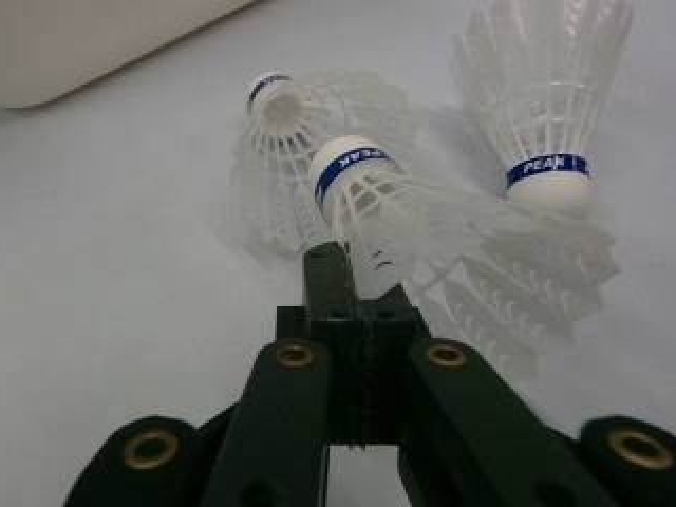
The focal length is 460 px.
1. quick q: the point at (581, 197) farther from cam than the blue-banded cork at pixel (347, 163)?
yes
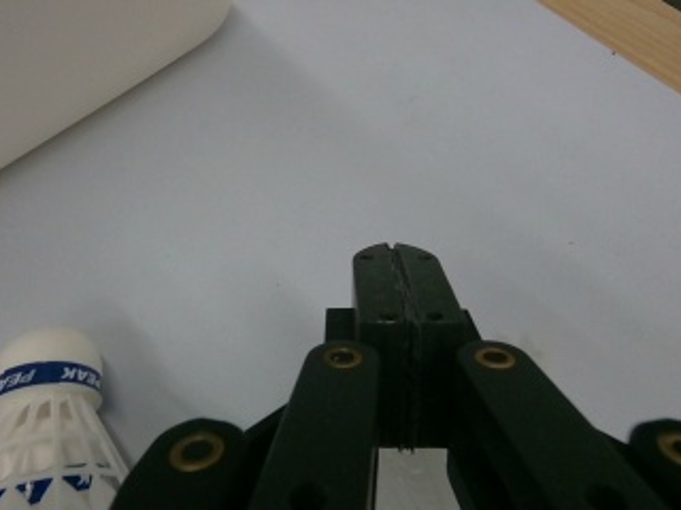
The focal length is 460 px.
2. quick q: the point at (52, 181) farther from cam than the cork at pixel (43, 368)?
yes
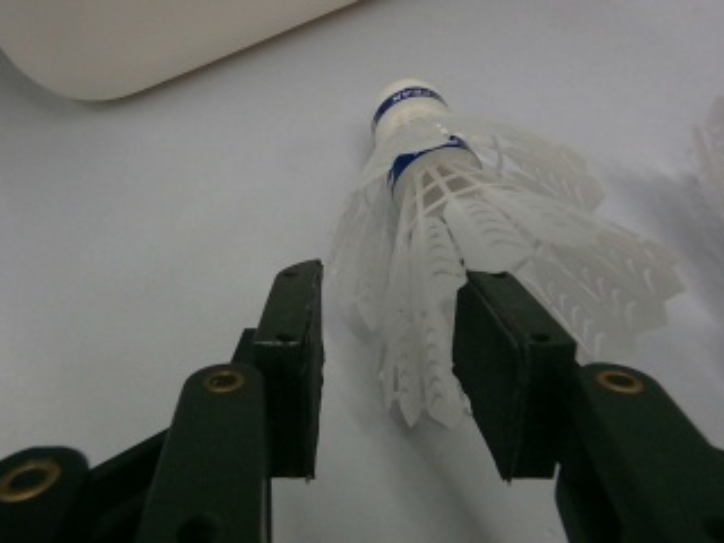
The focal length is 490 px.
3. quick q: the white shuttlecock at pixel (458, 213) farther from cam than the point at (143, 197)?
no
